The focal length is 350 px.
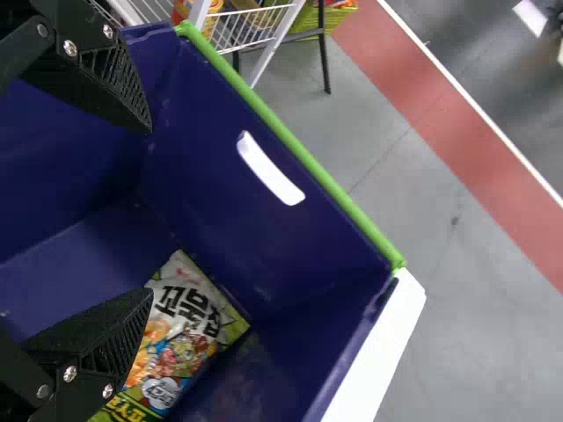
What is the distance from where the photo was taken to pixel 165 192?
571mm

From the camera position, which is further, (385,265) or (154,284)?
(154,284)

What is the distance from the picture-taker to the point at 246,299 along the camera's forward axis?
58.0 centimetres

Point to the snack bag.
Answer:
[198, 320]

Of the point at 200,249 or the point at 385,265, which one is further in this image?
the point at 200,249

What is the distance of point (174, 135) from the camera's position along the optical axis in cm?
49.0

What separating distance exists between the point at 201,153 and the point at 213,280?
0.237 metres

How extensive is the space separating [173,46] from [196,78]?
0.042 m

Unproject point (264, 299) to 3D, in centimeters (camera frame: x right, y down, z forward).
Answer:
(-3.4, 14.5, 55.4)

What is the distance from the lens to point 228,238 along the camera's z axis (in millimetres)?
534

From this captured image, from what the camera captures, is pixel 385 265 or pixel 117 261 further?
pixel 117 261

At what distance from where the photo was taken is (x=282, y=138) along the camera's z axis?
39.3 centimetres

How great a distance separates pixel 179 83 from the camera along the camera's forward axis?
1.423 feet

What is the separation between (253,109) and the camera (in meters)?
0.396

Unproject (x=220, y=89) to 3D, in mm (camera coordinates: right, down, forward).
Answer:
(-76, -141, 405)

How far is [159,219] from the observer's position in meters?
0.619

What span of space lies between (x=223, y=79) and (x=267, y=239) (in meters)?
0.216

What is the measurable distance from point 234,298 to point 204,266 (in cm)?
7.6
